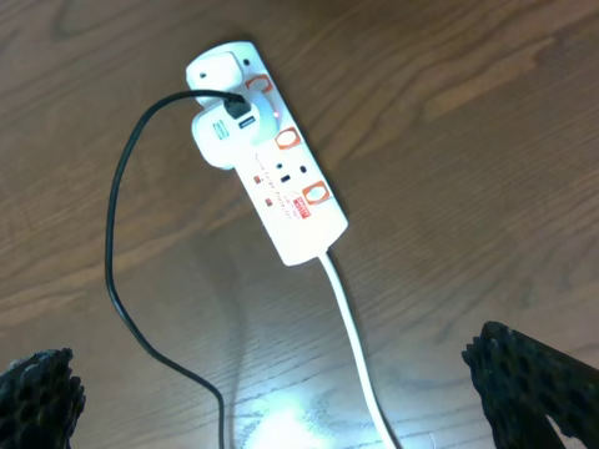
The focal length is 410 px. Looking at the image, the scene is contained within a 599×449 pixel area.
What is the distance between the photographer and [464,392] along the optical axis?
367 mm

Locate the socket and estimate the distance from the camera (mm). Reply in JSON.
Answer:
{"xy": [278, 175], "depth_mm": 350}

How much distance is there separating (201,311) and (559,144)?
0.346 metres

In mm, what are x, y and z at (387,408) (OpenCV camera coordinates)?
(77, 164, 371)

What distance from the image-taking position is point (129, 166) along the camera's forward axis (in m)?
0.386

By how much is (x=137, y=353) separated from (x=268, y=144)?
241mm

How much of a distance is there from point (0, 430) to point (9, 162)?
16.82 inches

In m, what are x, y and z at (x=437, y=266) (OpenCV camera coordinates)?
(0.119, 0.036, 0.368)

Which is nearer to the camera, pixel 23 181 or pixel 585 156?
pixel 585 156

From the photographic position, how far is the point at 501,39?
364mm

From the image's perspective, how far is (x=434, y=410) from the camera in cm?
36.8

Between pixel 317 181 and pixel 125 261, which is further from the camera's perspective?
pixel 125 261

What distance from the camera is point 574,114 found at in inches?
14.18

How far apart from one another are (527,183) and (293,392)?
274 millimetres

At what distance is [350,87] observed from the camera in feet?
1.221

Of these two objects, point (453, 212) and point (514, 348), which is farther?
point (453, 212)

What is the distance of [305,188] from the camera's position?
349 mm

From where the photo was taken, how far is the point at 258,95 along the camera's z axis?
0.323 m
